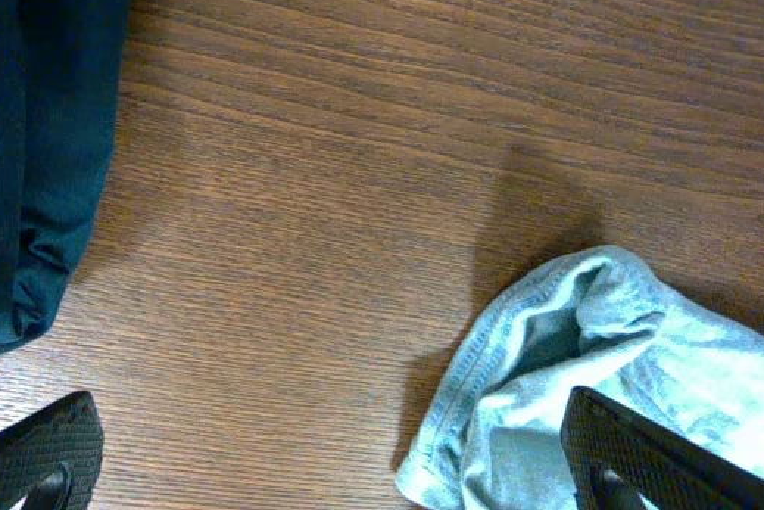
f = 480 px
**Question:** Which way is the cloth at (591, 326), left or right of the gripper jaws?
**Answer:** right

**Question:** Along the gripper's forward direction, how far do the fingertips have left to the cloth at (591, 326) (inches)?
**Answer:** 2.0 inches

